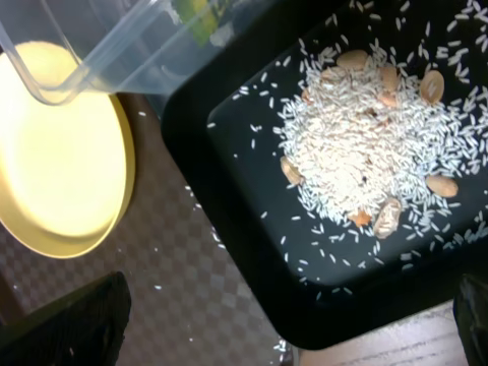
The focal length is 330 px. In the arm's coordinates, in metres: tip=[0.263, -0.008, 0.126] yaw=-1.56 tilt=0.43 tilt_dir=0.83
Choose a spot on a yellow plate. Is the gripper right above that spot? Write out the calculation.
Yellow plate: at (54, 153)
Where the gripper would land: (353, 208)
Gap right in the picture: about -0.275 m
Gap up in the picture: about 0.031 m
Picture right, in the arm's axes = (cos(yaw), sin(yaw)) = (cos(-1.56), sin(-1.56)) = (0.011, -1.000)
Picture up, in the arm's axes = (-sin(yaw), cos(yaw)) = (1.000, 0.011)
Move = gap right * picture right + gap up * picture up = -0.275 * (0.011, -1.000) + 0.031 * (1.000, 0.011) = (0.028, 0.275) m
Goal = tip + move = (0.263, -0.008) + (0.028, 0.275) = (0.291, 0.267) m
Distance to move = sqrt(0.028^2 + 0.275^2) = 0.276 m
Lined up (within 0.02 m)? 0.276 >= 0.02, so no
